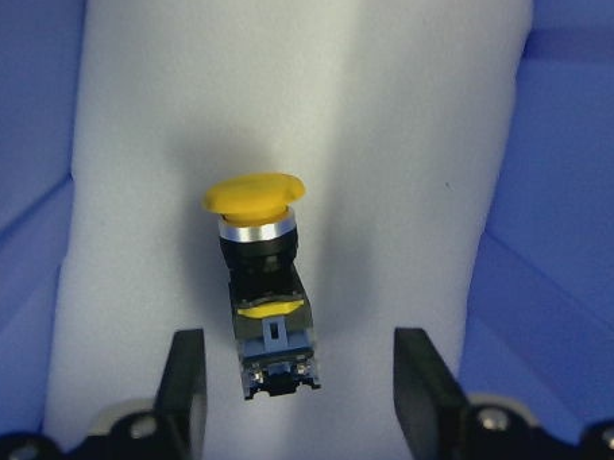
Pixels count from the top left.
Along the approach axis only, how far from the fingertips to the white foam at (311, 15)? Measure in cm. Roughly is fine. Don't use digits.

Nine centimetres.

gripper has to go right for the yellow button at (254, 198)? Return a boolean.

False

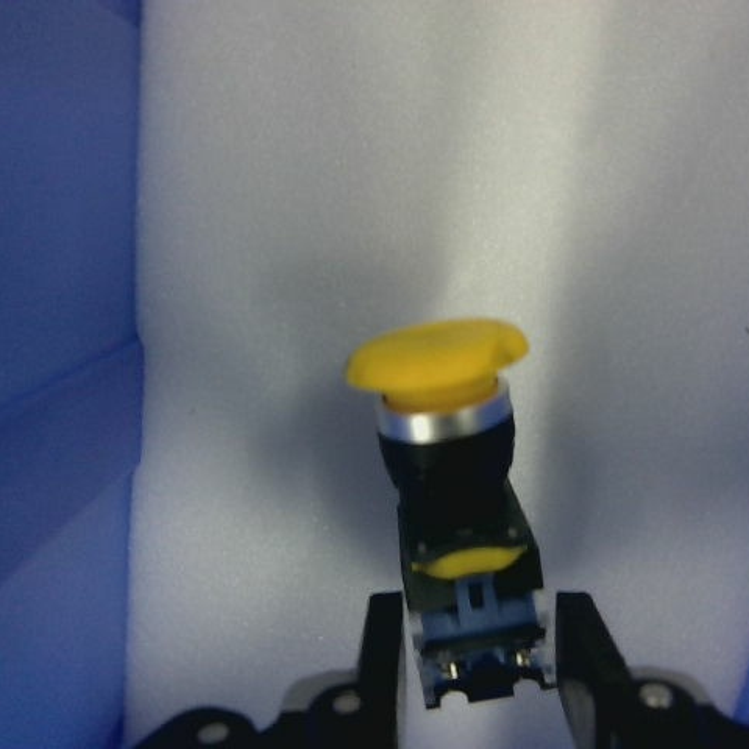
Along the approach axis only, how far from the fingertips to the white foam at (618, 178)? Measure in cm. Roughly is fine. Don't use digits.

Three centimetres.

gripper has to go right for the blue bin at (33, 365)? Return a boolean.

False

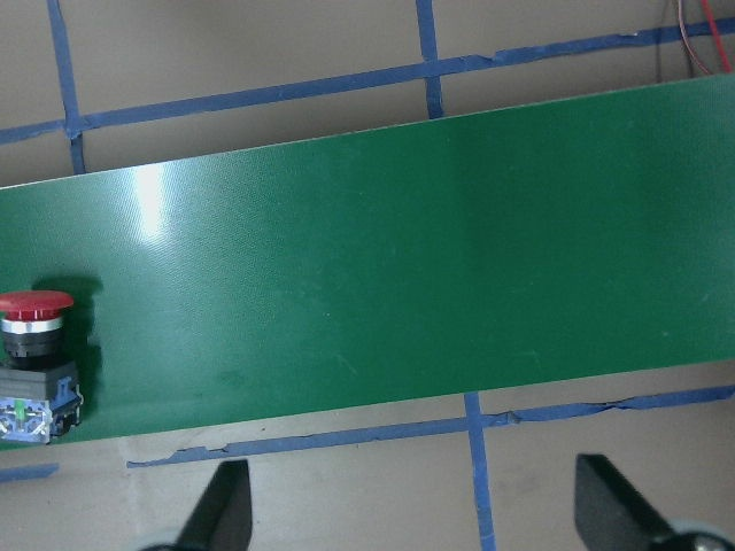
Along the approach axis only, how far from the fingertips to the red button at (24, 304)? Measure in cm. Roughly is fine. Don't use digits.

Twelve centimetres.

gripper has to go right for the red button at (24, 304)? Return a boolean.

False

